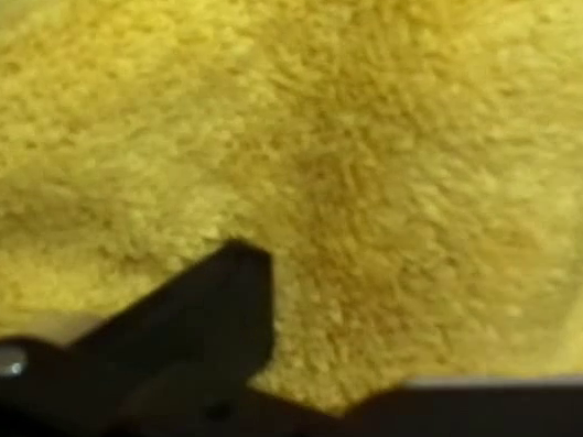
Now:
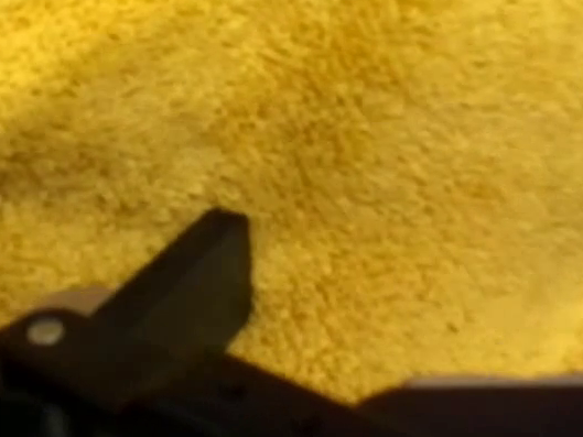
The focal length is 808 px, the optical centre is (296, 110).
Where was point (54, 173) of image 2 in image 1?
moved
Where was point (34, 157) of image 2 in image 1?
moved
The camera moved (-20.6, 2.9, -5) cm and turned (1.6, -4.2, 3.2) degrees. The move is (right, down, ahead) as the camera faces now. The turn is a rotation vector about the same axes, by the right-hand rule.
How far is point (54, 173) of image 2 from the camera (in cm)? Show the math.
In image 1: it moved, so can't triangulate
Depth by eye ≈ 14.0 cm
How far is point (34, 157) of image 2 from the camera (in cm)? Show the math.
In image 1: it moved, so can't triangulate
Depth by eye ≈ 13.9 cm
